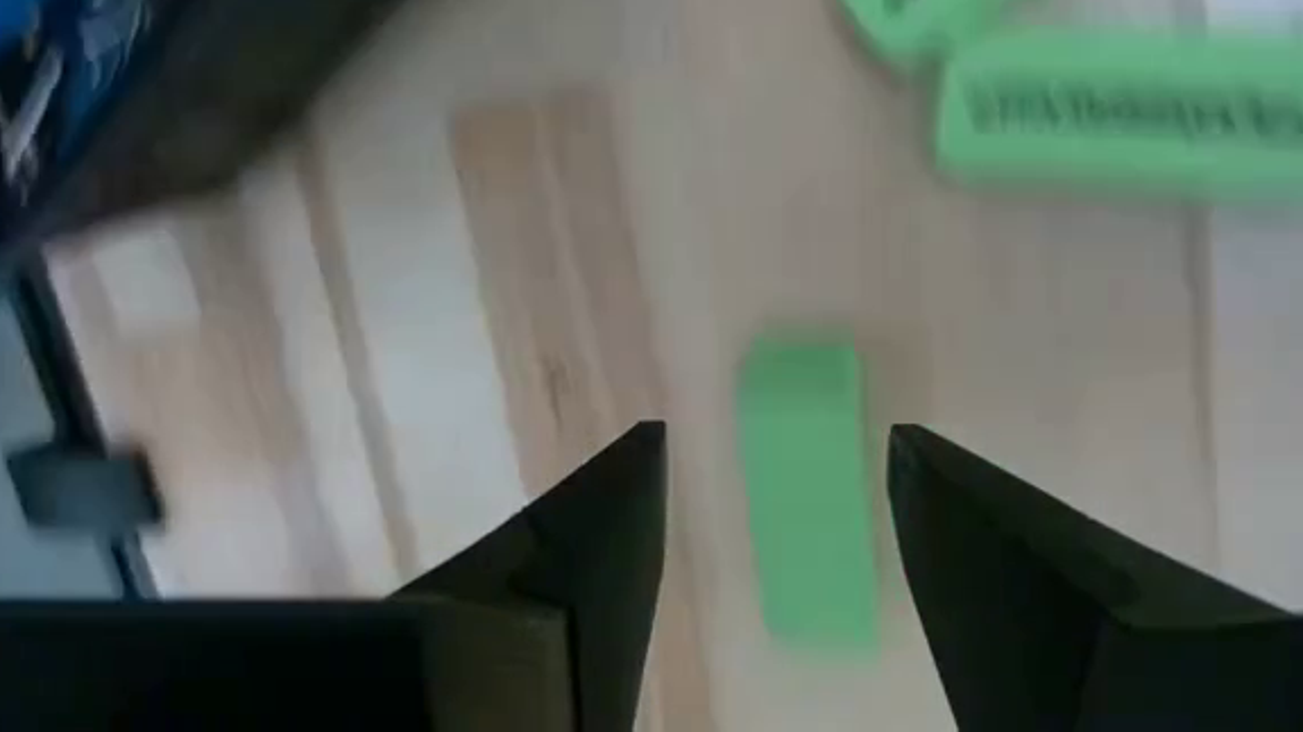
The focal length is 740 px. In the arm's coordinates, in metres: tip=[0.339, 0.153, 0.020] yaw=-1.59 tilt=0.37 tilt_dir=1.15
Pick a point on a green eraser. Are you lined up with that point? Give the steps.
Green eraser: pixel (803, 406)
Going straight down, the gripper lands at: (812, 405)
Gap right in the image ~ -0.002 m
Gap up in the image ~ 0.000 m
Image right, in the arm's axes = (cos(yaw), sin(yaw)) = (cos(-1.59), sin(-1.59)) = (-0.019, -1.000)
Image up, in the arm's axes = (-sin(yaw), cos(yaw)) = (1.000, -0.019)
Move = gap right * image right + gap up * image up = -0.002 * (-0.019, -1.000) + 0.000 * (1.000, -0.019) = (0.000, 0.002) m
New position = tip + move = (0.339, 0.153) + (0.000, 0.002) = (0.339, 0.155) m
Distance to move = sqrt(0.000**2 + 0.002**2) = 0.002 m
Lined up (within 0.02 m)? 0.002 < 0.02, so yes
